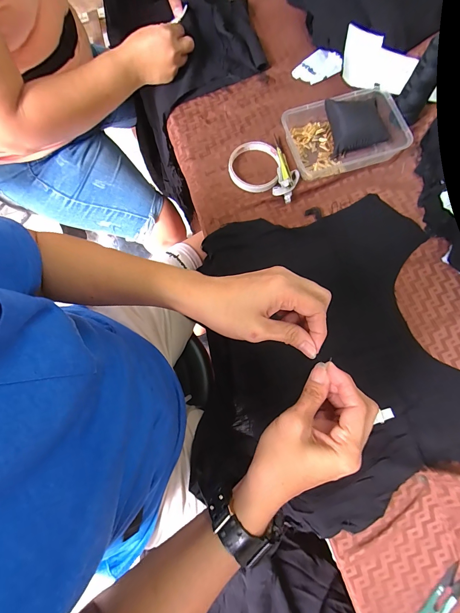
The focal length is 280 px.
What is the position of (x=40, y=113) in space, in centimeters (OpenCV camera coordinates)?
(-27.1, -27.6, 40.7)

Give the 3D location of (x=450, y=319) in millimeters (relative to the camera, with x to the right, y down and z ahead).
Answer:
(323, 20, 417)

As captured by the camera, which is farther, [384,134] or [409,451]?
[384,134]

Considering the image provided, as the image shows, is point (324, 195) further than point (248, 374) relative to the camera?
No

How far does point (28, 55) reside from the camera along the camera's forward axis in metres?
0.439

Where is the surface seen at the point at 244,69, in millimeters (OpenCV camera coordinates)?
(25, -419, 502)

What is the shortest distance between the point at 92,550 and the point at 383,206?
0.538 metres

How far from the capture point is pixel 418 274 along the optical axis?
16.97 inches

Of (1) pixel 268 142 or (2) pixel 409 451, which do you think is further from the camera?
(1) pixel 268 142

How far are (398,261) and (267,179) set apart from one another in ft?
0.782

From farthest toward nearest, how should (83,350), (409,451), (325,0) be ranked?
(325,0) > (409,451) > (83,350)

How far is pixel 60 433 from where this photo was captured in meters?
0.231

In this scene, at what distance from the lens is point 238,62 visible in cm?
50.9

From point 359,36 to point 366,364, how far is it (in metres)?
0.497

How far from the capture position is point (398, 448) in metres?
0.374

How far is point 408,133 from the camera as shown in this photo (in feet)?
1.402

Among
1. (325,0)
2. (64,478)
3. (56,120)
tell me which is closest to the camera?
(64,478)

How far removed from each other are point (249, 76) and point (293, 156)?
0.178m

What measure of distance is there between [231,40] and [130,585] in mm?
770

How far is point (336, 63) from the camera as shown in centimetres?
49.8

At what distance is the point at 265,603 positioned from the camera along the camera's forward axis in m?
0.424

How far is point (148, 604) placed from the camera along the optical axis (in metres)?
0.243

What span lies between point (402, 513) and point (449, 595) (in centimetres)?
9.7
